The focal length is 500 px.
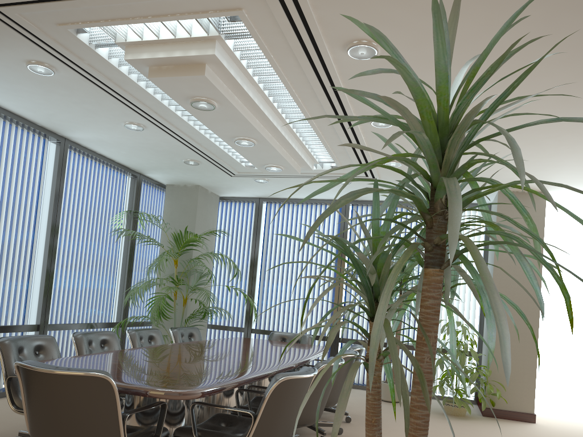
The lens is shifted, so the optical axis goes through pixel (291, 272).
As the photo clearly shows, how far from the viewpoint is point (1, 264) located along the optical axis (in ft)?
18.0

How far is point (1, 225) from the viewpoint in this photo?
539cm

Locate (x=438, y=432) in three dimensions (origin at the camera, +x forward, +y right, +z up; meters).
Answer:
(5.56, 1.62, -1.78)

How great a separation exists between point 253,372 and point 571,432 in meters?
4.59

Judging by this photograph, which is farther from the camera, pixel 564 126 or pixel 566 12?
pixel 564 126

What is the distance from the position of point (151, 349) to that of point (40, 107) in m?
2.71

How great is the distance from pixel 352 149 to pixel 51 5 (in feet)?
10.7

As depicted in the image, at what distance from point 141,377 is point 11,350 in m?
1.22

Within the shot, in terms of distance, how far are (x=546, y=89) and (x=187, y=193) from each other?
5.67 m

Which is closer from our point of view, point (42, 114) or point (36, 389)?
point (36, 389)

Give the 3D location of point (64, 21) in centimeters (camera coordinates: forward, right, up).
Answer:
(336, -152, 168)

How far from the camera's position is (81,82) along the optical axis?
435cm

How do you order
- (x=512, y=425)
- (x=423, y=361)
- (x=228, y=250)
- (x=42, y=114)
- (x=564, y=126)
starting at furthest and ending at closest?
(x=228, y=250)
(x=512, y=425)
(x=42, y=114)
(x=564, y=126)
(x=423, y=361)

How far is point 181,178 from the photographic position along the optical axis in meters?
7.72

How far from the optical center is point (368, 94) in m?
1.10

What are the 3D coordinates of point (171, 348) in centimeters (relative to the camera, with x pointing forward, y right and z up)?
(487, -116, -74)

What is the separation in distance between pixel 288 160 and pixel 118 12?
271cm

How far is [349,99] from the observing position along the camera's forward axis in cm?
424

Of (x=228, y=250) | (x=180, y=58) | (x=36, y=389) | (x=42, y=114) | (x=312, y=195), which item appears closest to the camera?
(x=312, y=195)

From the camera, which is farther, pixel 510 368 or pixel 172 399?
pixel 172 399

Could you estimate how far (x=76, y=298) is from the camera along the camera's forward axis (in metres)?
6.67

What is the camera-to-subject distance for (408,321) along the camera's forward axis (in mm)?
7937

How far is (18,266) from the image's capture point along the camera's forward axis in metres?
5.71
